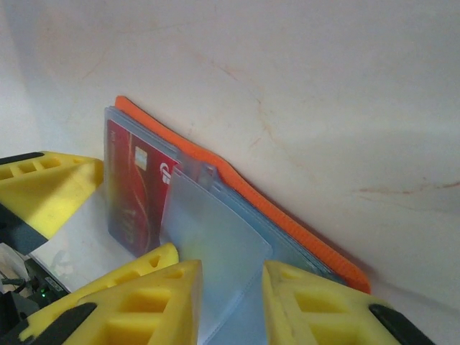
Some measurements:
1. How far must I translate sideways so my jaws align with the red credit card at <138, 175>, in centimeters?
5.0 left
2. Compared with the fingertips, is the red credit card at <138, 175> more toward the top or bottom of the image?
top
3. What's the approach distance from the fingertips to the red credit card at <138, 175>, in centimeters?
6.3
